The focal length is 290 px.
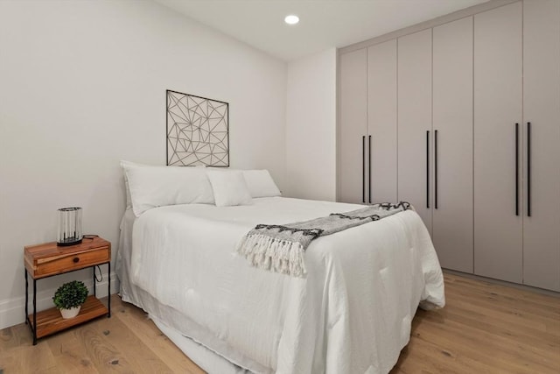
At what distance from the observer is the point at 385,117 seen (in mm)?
3262

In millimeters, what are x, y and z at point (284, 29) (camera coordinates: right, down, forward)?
(52, -1711, 3113)

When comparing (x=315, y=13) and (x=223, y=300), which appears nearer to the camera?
(x=223, y=300)

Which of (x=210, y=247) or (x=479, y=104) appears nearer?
(x=210, y=247)

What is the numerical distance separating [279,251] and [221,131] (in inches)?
91.4

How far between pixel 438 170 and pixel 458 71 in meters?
0.96

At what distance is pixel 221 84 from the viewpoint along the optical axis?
10.4ft

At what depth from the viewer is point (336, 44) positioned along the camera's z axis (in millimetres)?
3488

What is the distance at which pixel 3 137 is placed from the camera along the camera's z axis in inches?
71.9

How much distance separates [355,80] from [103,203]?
2987 mm

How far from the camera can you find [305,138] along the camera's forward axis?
3887 millimetres

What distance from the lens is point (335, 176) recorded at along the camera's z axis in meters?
3.62

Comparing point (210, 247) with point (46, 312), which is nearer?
point (210, 247)

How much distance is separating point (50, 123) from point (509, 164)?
367 centimetres

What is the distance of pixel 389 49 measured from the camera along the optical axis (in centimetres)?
321

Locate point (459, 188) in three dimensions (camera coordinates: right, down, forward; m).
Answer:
(1.75, 0.02, 2.79)

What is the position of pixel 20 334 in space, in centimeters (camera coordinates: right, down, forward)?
(-160, 91, 177)

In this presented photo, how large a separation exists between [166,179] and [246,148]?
1.38m

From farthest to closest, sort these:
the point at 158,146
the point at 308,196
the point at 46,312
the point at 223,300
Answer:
the point at 308,196 → the point at 158,146 → the point at 46,312 → the point at 223,300

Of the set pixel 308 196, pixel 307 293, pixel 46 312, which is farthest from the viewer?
pixel 308 196

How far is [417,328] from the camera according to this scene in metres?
1.83

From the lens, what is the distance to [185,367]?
57.4 inches

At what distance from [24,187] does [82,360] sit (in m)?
1.20
